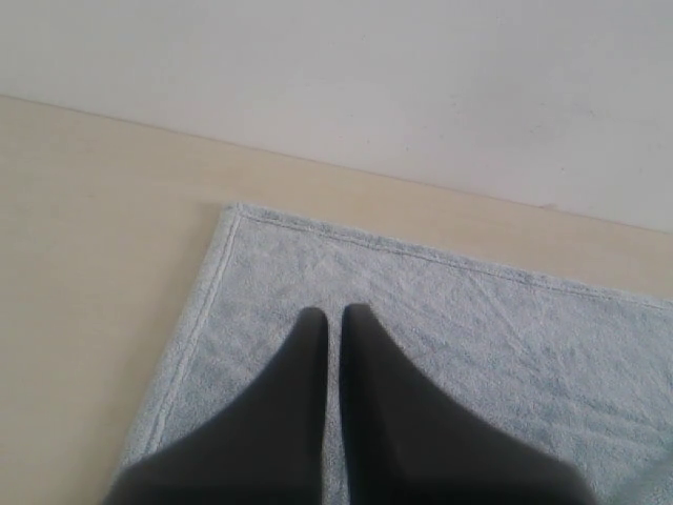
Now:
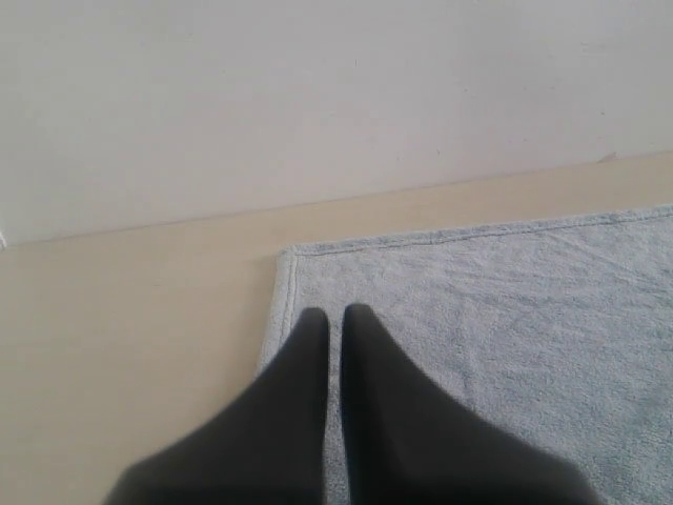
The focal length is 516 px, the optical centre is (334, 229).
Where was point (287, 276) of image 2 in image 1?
[225, 236]
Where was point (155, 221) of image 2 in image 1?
[105, 115]
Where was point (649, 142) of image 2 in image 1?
[588, 206]
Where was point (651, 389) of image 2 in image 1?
hidden
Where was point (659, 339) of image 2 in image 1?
[516, 416]
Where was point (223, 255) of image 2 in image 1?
[168, 186]
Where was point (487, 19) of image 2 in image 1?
[500, 49]
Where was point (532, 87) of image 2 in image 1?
[513, 126]
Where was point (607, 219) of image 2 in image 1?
[522, 278]
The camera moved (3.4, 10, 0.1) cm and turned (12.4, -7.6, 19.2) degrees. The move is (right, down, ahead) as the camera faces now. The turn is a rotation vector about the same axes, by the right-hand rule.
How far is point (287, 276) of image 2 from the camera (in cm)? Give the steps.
Same point in image 1: (225, 236)
Lens distortion: small
Without the rotation = (225, 236) rotated by (-12.4, 7.6, -19.2) degrees = (319, 372)
Disparity in y = 372 - 276 = 96 px
Pixels from centre = 372 - 229 = 143 px
Depth = (focal length * move down - pixels from centre * move ahead) / disparity = (516 * 10 - 143 * 0.1) / 96 = (5160 - 14.3) / 96 = 5145.7 / 96 = 53.6 cm
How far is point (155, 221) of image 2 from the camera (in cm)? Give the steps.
Same point in image 1: (105, 115)
Lens distortion: small
Without the rotation = (105, 115) rotated by (-12.4, 7.6, -19.2) degrees = (179, 295)
Disparity in y = 295 - 221 = 74 px
Pixels from centre = 295 - 229 = 66 px
Depth = (focal length * move down - pixels from centre * move ahead) / disparity = (516 * 10 - 66 * 0.1) / 74 = (5160 - 6.6) / 74 = 5153.4 / 74 = 69.6 cm
